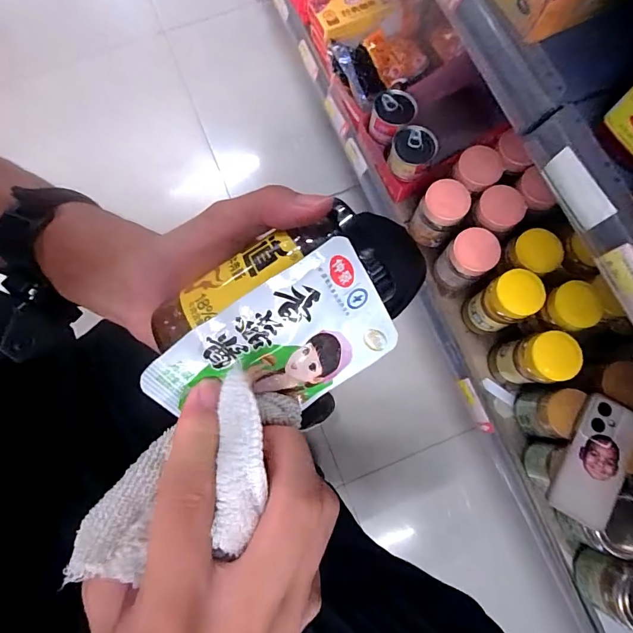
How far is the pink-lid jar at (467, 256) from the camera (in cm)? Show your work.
Endpoints: (436, 281), (495, 236)
Physical span ≈ 12.0 cm
Span in the image = √((495 − 436)² + (281 − 236)²) = 74 px
Focal length ≈ 400 px
Distance = focal length × physical span ÷ span in the image = 400 × 12.0 ÷ 74 = 64.9 cm
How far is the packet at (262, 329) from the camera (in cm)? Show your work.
Endpoints: (168, 412), (370, 279)
Physical span ≈ 10.3 cm
Span in the image = √((370 − 168)² + (412 − 279)²) = 242 px
Distance = focal length × physical span ÷ span in the image = 400 × 10.3 ÷ 242 = 17.0 cm
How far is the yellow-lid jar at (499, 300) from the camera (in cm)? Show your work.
Endpoints: (463, 320), (543, 282)
Physical span ≈ 13.4 cm
Span in the image = √((543 − 463)² + (320 − 282)²) = 89 px
Distance = focal length × physical span ÷ span in the image = 400 × 13.4 ÷ 89 = 60.2 cm
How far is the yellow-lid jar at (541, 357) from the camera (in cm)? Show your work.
Endpoints: (487, 363), (582, 353)
Physical span ≈ 14.4 cm
Span in the image = √((582 − 487)² + (363 − 353)²) = 96 px
Distance = focal length × physical span ÷ span in the image = 400 × 14.4 ÷ 96 = 60.0 cm
